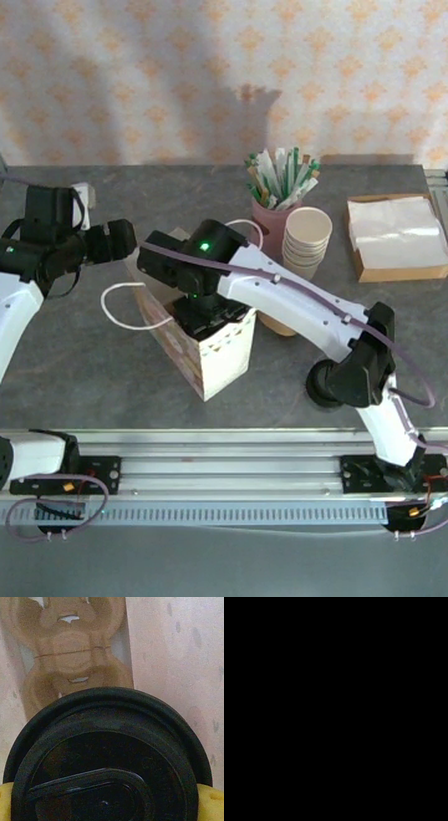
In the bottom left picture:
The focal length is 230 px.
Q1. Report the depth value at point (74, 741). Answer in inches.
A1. I'd estimate 3.0 inches.

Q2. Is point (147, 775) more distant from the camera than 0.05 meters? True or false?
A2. True

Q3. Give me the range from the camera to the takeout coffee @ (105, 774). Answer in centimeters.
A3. 7.6 centimeters, roughly.

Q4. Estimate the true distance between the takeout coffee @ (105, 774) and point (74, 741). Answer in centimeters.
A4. About 1.5 centimeters, straight-line.

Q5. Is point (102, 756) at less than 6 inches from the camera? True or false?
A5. True

